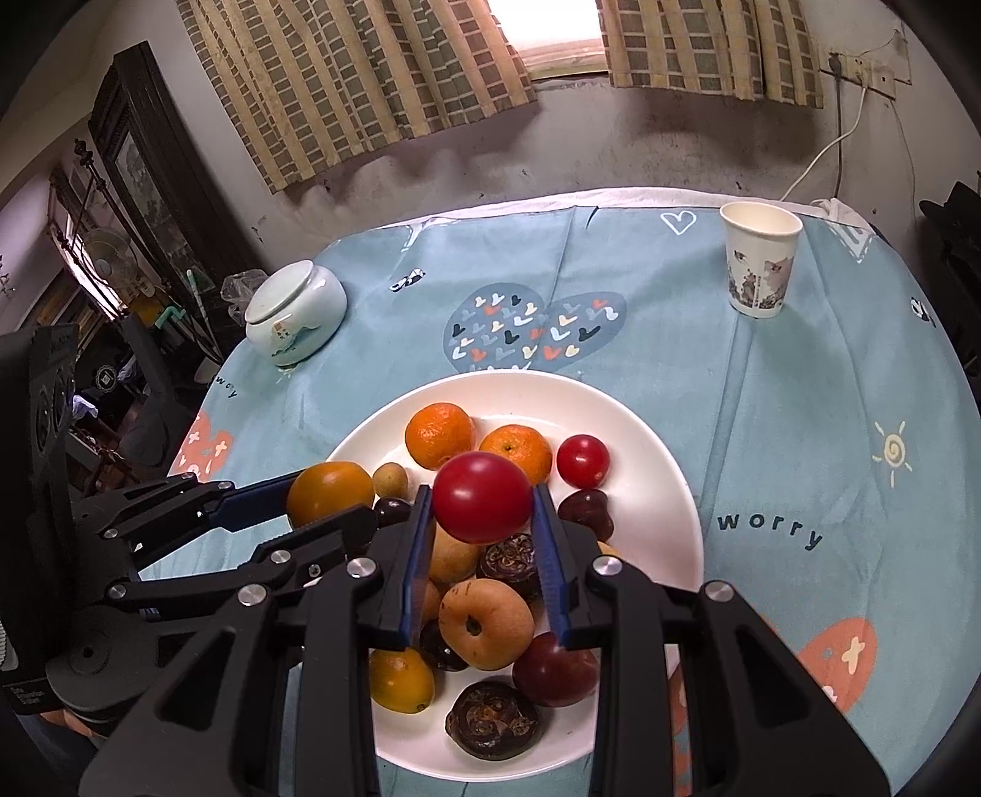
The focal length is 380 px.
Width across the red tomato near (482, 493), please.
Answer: roughly 3.0 cm
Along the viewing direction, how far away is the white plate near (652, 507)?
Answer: Estimated at 18.5 cm.
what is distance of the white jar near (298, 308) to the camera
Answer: The depth is 37.5 cm.
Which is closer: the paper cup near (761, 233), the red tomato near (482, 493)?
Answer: The red tomato, by the look of it.
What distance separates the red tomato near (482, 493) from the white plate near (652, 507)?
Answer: Best guess: 12.3 cm.
